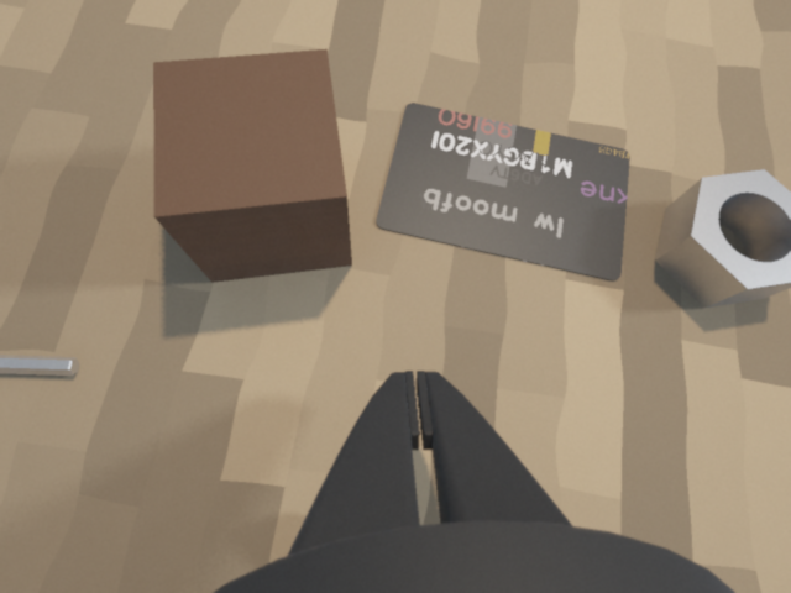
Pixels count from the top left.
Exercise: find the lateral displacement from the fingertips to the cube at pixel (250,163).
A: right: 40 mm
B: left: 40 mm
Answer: B
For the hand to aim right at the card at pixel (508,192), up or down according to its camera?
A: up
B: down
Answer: A
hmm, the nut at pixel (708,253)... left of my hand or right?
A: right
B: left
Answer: A
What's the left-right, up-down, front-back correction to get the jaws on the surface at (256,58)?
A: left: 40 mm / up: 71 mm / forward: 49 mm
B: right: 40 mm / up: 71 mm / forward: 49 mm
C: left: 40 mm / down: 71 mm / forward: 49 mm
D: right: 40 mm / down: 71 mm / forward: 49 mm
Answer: A
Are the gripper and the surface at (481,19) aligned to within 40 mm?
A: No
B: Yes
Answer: A
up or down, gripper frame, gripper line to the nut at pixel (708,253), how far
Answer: up: 18 mm
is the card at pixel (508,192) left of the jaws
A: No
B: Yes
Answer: A
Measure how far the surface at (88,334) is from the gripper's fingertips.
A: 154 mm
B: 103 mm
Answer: B
